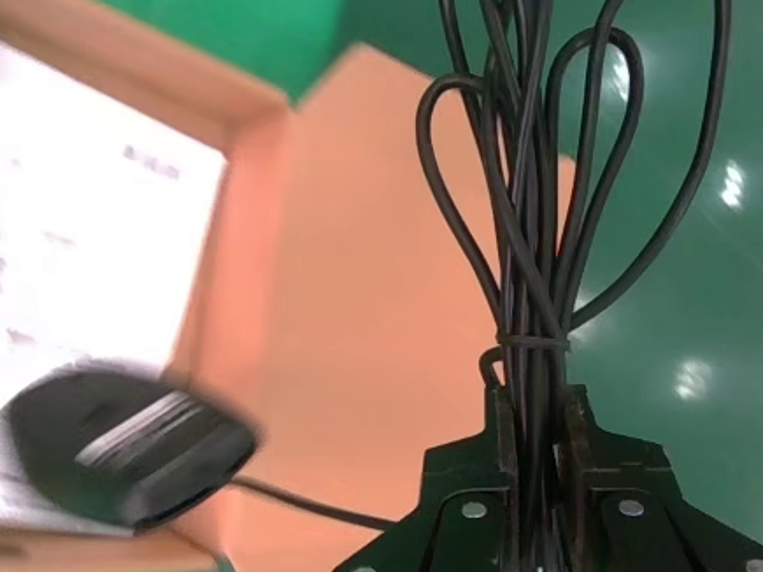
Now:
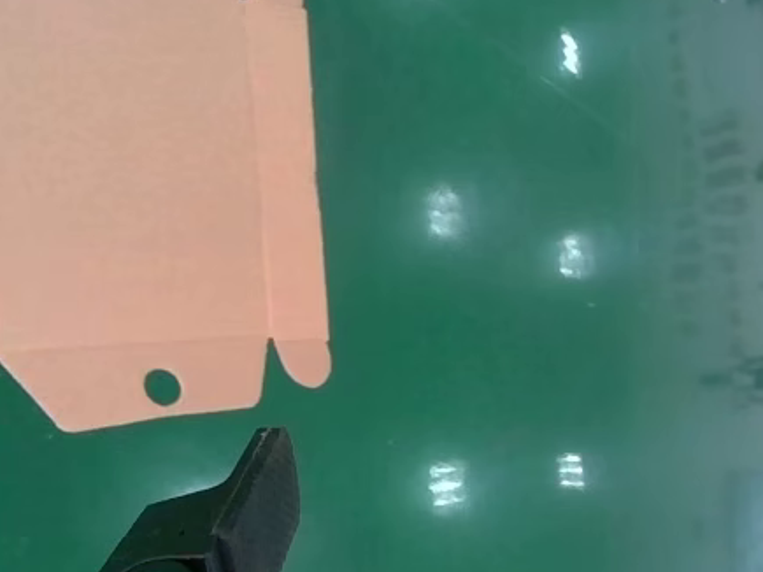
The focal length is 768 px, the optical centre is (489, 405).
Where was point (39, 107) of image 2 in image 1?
[320, 307]
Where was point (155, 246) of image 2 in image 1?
[389, 446]
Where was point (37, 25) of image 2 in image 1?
[336, 228]
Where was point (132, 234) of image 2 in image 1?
[372, 434]
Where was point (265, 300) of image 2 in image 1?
hidden
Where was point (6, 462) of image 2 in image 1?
out of view
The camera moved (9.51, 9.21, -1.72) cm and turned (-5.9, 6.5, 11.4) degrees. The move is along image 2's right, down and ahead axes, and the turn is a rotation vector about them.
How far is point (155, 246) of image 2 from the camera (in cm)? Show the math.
Same point in image 1: (389, 446)
Lens distortion: small
With the camera's turn undone = (389, 446) rotated by (5.9, -6.5, -11.4) degrees = (302, 395)
Disparity in y = 395 - 246 = 149 px
Pixels from centre = 395 - 405 = -10 px
Depth = (focal length * move down - pixels from centre * move ahead) / disparity = (768 * 9.21 - (-10) * (-1.72)) / 149 = (7073.28 - 17.2) / 149 = 7056.08 / 149 = 47.4 cm
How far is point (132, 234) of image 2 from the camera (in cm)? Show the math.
Same point in image 1: (372, 434)
Lens distortion: small
With the camera's turn undone = (372, 434) rotated by (5.9, -6.5, -11.4) degrees = (282, 387)
Disparity in y = 387 - 234 = 153 px
Pixels from centre = 387 - 405 = -18 px
Depth = (focal length * move down - pixels from centre * move ahead) / disparity = (768 * 9.21 - (-18) * (-1.72)) / 153 = (7073.28 - 30.96) / 153 = 7042.32 / 153 = 46.0 cm
